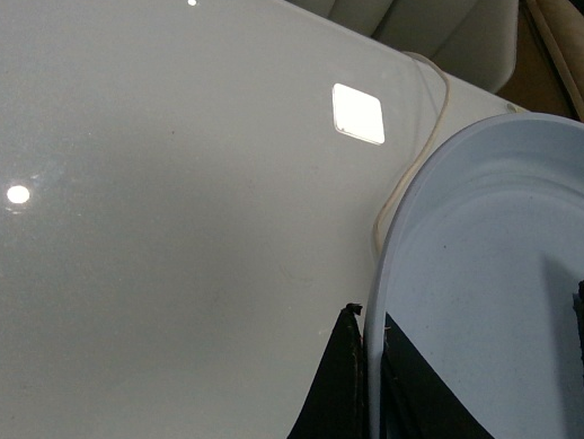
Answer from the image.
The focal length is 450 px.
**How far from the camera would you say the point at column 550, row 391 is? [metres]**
0.13 metres

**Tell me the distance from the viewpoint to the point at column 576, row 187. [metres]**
0.16 metres

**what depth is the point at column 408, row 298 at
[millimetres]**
118 millimetres

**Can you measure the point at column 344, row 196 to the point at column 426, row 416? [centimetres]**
43 centimetres

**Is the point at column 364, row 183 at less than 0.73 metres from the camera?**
yes

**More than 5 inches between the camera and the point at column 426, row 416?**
no

